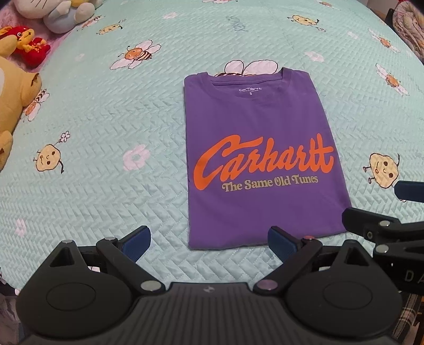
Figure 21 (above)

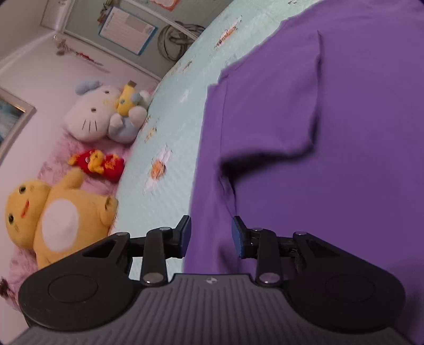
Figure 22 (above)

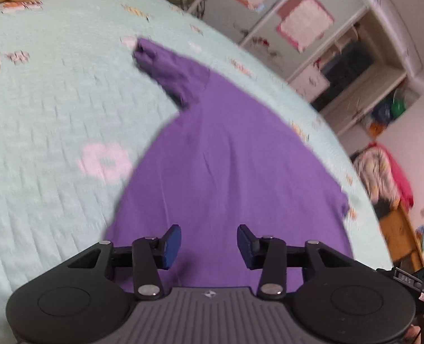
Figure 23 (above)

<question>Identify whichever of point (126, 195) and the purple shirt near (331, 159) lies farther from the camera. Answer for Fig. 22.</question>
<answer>Point (126, 195)</answer>
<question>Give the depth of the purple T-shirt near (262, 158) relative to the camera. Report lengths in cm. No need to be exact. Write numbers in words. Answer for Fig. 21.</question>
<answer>Thirty centimetres</answer>
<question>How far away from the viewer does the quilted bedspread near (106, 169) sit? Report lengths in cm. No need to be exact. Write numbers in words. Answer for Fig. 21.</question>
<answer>Thirty-three centimetres</answer>
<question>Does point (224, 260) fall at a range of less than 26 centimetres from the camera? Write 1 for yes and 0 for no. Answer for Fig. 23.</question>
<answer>1</answer>
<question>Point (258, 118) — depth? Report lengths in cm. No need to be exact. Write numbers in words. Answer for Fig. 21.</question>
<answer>Thirty-two centimetres</answer>
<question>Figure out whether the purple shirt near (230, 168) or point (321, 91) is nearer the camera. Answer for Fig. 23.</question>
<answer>The purple shirt near (230, 168)</answer>
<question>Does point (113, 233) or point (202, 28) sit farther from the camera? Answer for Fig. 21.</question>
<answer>Point (202, 28)</answer>
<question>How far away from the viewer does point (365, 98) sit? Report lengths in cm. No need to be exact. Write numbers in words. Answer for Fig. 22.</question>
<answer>Twelve centimetres</answer>
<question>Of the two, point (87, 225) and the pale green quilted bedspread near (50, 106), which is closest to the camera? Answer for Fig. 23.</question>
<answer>Point (87, 225)</answer>
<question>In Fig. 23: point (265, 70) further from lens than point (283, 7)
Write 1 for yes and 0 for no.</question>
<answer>0</answer>
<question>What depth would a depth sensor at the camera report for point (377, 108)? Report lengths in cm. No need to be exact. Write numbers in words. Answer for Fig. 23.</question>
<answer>Two hundred twenty-two centimetres</answer>
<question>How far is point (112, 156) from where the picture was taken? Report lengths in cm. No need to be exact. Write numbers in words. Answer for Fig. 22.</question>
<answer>One hundred eight centimetres</answer>
